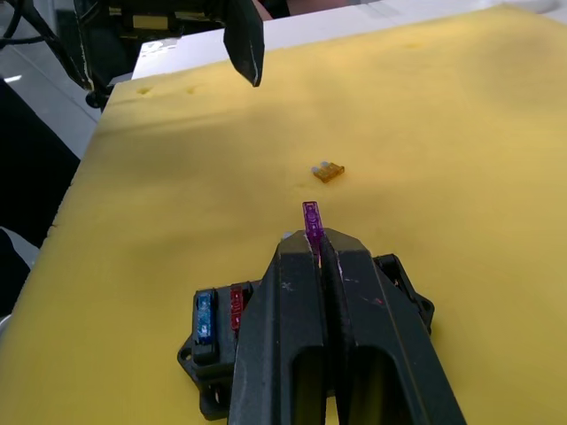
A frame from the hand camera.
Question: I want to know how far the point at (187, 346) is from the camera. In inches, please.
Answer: 5.6 in, roughly.

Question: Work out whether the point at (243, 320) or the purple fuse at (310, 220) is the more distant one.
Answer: The purple fuse at (310, 220) is further.

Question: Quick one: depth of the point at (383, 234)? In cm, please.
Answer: 19.8 cm, roughly.

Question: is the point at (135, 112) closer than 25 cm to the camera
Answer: no

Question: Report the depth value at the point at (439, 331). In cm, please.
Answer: 15.2 cm, roughly.

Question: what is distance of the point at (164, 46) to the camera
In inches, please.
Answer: Depth: 20.4 in.

